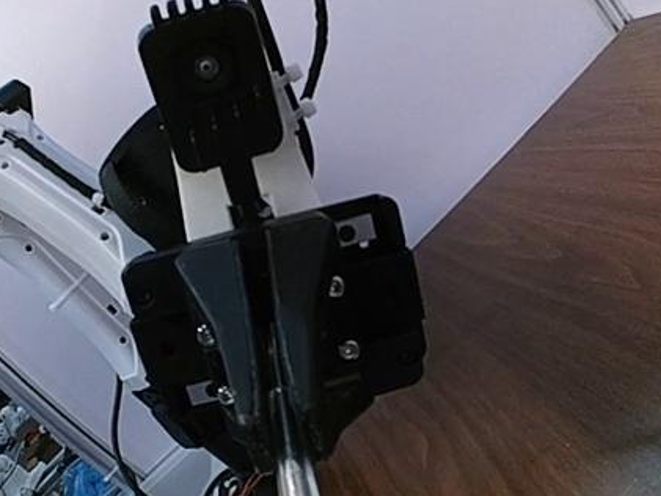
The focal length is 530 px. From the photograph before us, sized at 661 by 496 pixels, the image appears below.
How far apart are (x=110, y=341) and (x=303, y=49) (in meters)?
0.42

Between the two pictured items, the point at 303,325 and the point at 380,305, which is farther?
the point at 380,305

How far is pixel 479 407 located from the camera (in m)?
0.35

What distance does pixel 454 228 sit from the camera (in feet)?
1.96

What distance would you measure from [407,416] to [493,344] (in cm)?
8.7

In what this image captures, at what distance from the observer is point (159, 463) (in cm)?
68.1

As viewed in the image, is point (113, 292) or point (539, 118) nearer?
point (113, 292)

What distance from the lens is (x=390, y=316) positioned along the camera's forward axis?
182 mm

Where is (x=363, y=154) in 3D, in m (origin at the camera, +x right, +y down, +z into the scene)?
(0.042, -0.117, 0.665)

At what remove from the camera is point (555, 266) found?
39.9cm

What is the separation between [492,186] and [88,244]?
45.7 centimetres

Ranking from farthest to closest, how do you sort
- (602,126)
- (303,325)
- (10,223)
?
1. (602,126)
2. (10,223)
3. (303,325)

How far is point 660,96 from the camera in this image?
17.85 inches

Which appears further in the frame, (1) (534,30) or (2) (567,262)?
(1) (534,30)

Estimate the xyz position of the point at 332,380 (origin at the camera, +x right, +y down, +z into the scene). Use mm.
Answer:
(1, 40, 160)

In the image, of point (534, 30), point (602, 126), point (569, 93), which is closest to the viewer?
point (602, 126)

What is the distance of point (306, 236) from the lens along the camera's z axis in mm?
156

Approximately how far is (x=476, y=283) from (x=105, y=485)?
647 mm

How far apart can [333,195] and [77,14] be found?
0.41 m

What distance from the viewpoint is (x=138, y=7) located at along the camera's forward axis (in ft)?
1.95

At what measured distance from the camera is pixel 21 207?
319 mm

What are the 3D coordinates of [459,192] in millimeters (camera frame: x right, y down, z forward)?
(172, -75, 696)

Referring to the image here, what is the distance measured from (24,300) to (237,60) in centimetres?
62.5
